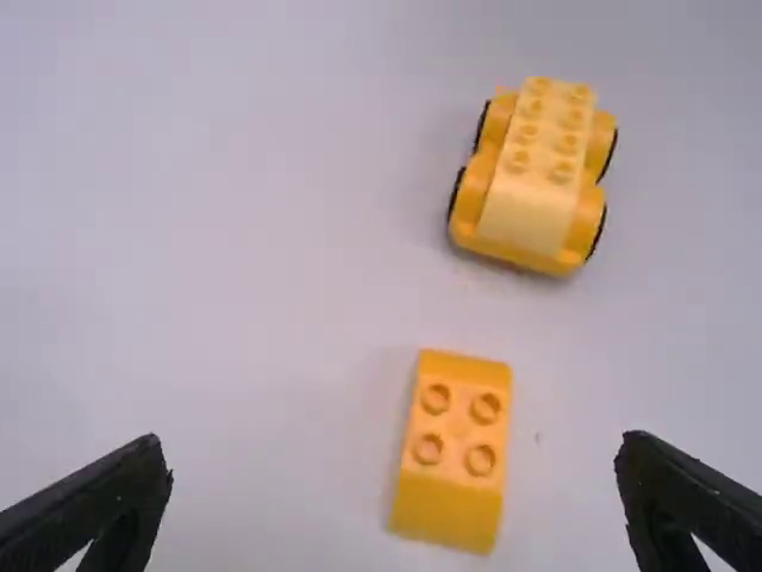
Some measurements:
The overall length of the four-stud yellow roof block located at (448, 501) works out to 5.8 centimeters.
The yellow car measures 5.3 centimeters across.
A gripper closing on the four-stud yellow roof block located at (448, 501) needs an opening of about 3.0 centimeters.
The straight-line distance between the yellow car located at (528, 201) and the four-stud yellow roof block located at (448, 501) is 10.7 centimeters.
Comparing how far the four-stud yellow roof block located at (448, 501) and the yellow car are from the camera, the farther is the yellow car.
